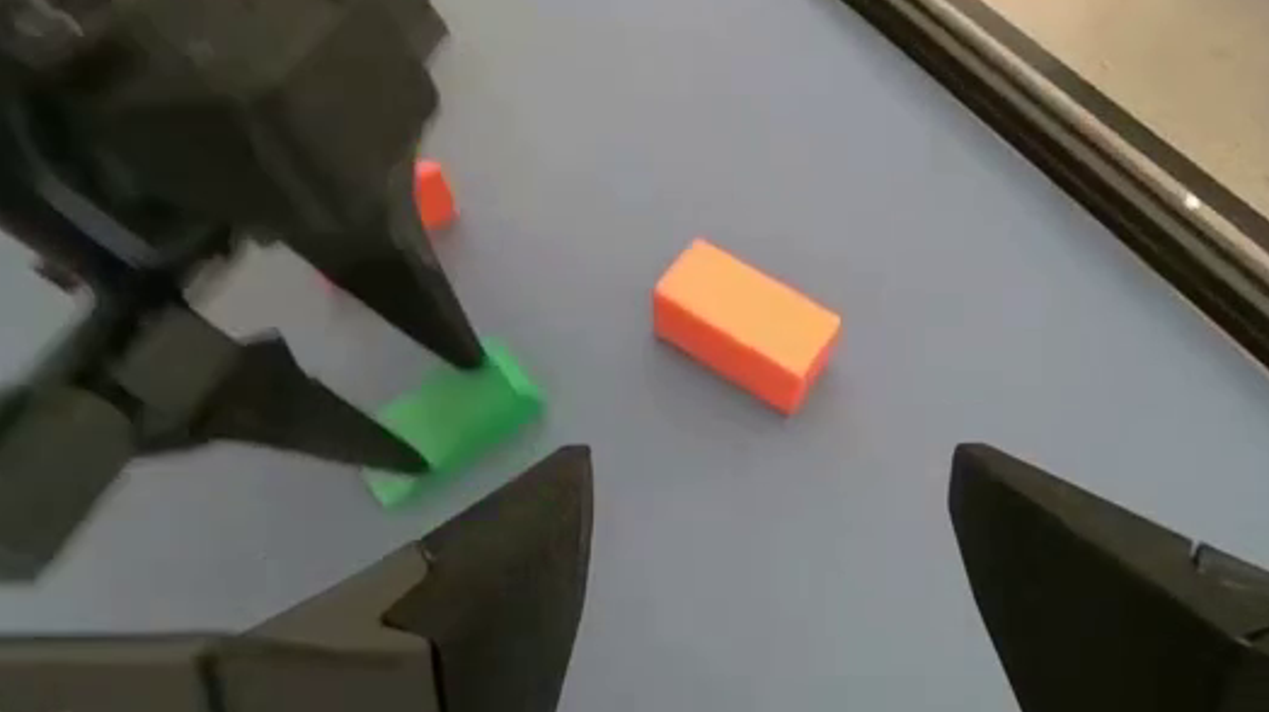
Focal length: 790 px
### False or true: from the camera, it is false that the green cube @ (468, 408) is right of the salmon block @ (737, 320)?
true

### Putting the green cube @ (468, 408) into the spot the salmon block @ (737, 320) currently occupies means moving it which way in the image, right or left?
right

